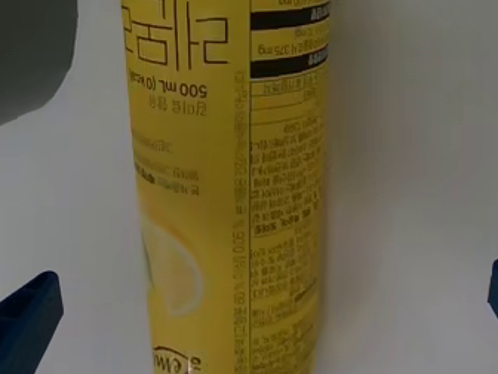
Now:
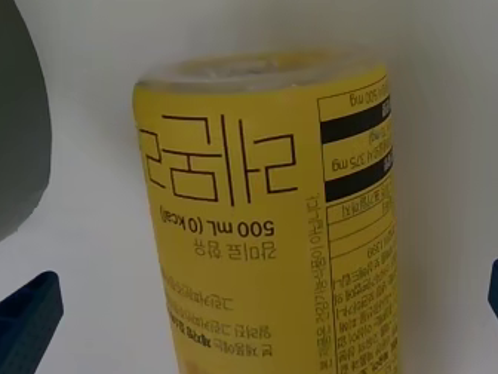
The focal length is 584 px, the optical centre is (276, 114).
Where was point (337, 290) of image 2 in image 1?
[254, 151]
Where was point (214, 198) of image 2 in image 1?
[164, 62]
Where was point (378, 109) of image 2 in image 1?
[307, 12]
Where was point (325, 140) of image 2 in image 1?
[253, 27]
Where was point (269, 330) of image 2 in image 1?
[197, 174]
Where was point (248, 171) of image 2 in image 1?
[190, 43]
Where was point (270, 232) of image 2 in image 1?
[203, 94]
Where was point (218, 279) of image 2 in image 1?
[163, 128]
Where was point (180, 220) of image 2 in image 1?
[141, 79]
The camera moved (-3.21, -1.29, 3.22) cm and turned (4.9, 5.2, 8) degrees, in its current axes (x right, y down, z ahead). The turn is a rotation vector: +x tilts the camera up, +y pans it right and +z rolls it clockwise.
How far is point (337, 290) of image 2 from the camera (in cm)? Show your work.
Same point in image 1: (254, 151)
Lens distortion: small
With the camera's turn undone = (254, 151) rotated by (-4.9, -5.2, -8) degrees = (209, 208)
Parallax in x = 209 - 337 = -128 px
Pixels from centre = 209 - 276 = -67 px
Depth = (focal length * move right - pixels from centre * move ahead) / parallax = (584 * (-3.21) - (-67) * 3.22) / (-128) = (-1874.64 - (-215.74)) / (-128) = -1658.9 / (-128) = 13.0 cm
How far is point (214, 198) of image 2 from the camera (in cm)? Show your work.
Same point in image 1: (164, 62)
Lens distortion: small
With the camera's turn undone = (164, 62) rotated by (-4.9, -5.2, -8) degrees = (106, 131)
Parallax in x = 106 - 214 = -108 px
Pixels from centre = 106 - 276 = -170 px
Depth = (focal length * move right - pixels from centre * move ahead) / parallax = (584 * (-3.21) - (-170) * 3.22) / (-108) = (-1874.64 - (-547.4)) / (-108) = -1327.24 / (-108) = 12.3 cm
